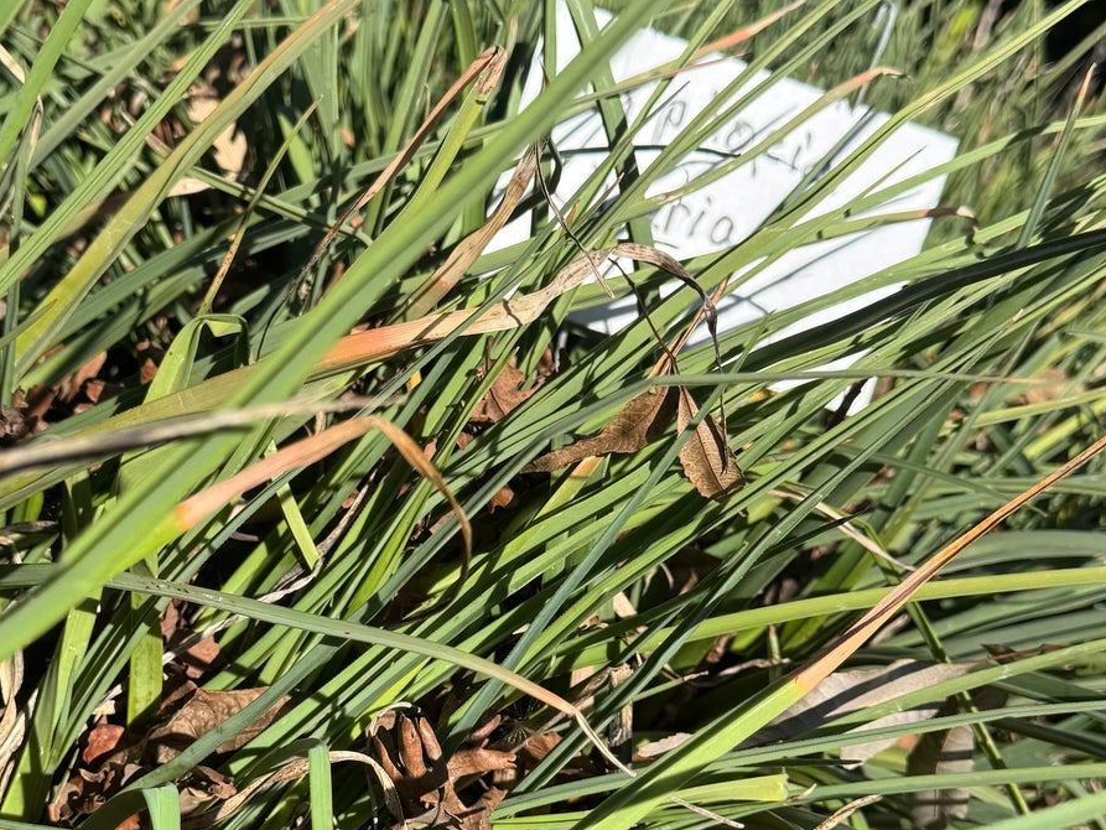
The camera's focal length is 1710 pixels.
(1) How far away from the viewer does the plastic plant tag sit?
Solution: 0.513 meters
